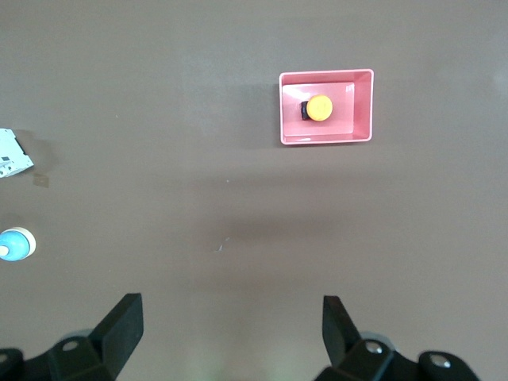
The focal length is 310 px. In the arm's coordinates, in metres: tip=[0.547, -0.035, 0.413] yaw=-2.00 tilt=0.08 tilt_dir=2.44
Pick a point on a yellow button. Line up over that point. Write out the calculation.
Yellow button: at (320, 106)
Going straight down, the gripper lands at: (252, 181)
Offset right in the picture ≈ 0.106 m
Offset up in the picture ≈ 0.127 m
Picture right, in the arm's axes = (cos(yaw), sin(yaw)) = (cos(-2.00), sin(-2.00)) = (-0.416, -0.909)
Picture up, in the arm's axes = (-sin(yaw), cos(yaw)) = (0.909, -0.416)
Move = offset right * picture right + offset up * picture up = 0.106 * (-0.416, -0.909) + 0.127 * (0.909, -0.416) = (0.071, -0.149) m
Target = tip + move = (0.547, -0.035) + (0.071, -0.149) = (0.618, -0.184) m
Distance to move = sqrt(0.071^2 + (-0.149)^2) = 0.165 m
Lined up before moving (within 0.02 m)? 0.165 >= 0.02, so no
